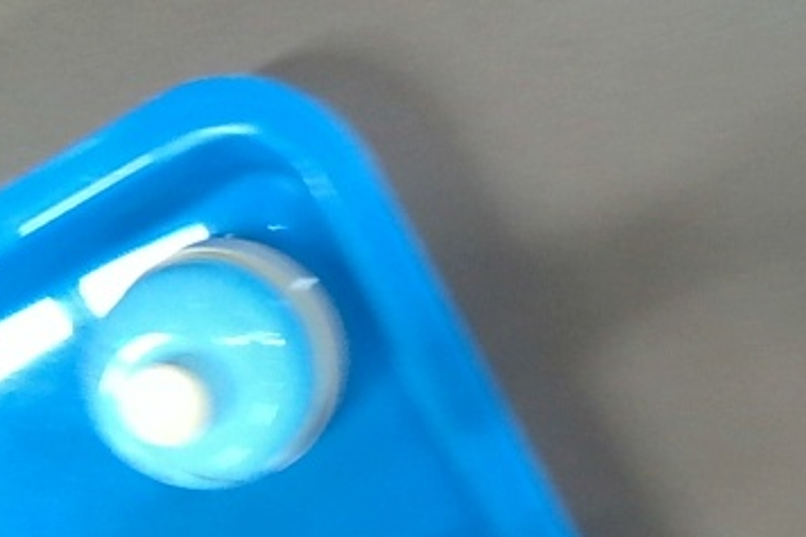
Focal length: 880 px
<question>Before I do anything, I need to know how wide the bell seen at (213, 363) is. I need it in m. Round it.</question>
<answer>0.06 m</answer>
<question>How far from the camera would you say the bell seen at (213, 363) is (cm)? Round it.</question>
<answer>20 cm</answer>
